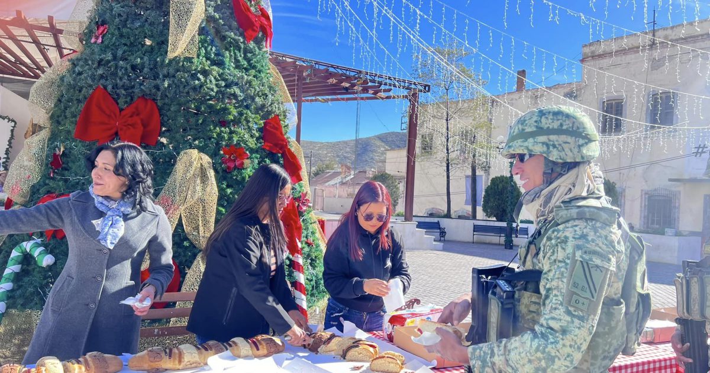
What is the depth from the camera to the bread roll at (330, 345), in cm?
245.7
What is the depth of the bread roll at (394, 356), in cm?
227.3
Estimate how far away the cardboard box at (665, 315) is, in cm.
331.8
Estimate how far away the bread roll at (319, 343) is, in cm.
251.6
